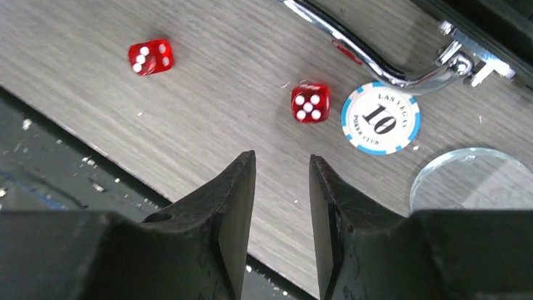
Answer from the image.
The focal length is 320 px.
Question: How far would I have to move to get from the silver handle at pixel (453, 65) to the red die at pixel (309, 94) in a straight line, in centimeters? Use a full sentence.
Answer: The distance of the silver handle at pixel (453, 65) from the red die at pixel (309, 94) is about 6.4 centimetres.

